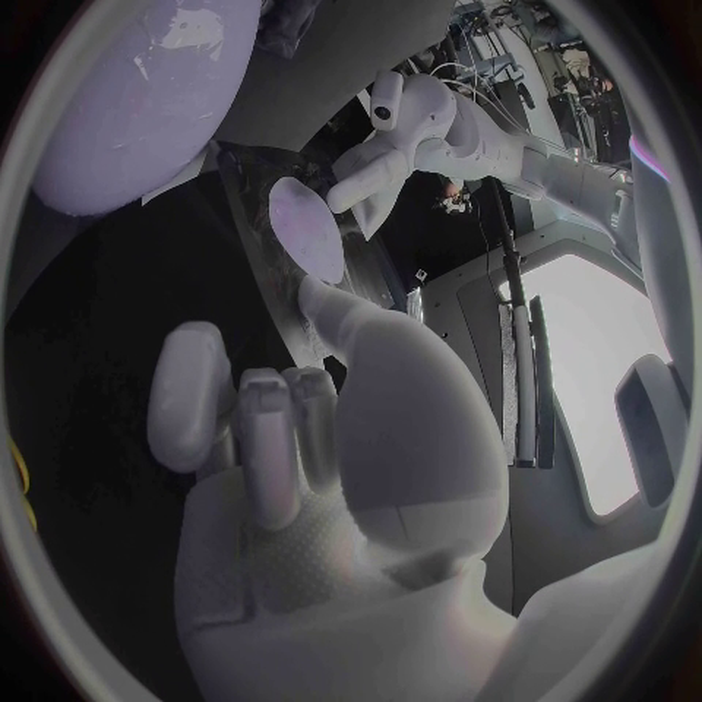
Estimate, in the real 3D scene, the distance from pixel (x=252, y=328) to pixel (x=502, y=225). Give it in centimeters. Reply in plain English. In the real scene, pixel (x=252, y=328) and pixel (x=502, y=225) are separated by 93 centimeters, point to point.
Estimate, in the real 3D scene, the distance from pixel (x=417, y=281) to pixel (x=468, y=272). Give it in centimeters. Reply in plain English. In the real scene, pixel (x=417, y=281) and pixel (x=468, y=272) are separated by 83 centimeters, point to point.
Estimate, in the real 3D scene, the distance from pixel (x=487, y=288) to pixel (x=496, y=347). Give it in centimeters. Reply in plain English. In the real scene, pixel (x=487, y=288) and pixel (x=496, y=347) are separated by 79 centimeters, point to point.
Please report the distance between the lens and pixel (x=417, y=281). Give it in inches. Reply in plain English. The z-distance from the camera to pixel (x=417, y=281) is 116 inches.
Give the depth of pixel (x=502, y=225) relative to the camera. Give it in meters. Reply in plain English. The estimated depth of pixel (x=502, y=225) from the camera is 0.48 meters.
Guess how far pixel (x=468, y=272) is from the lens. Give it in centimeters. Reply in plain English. From where the picture was taken, pixel (x=468, y=272) is about 234 centimeters away.
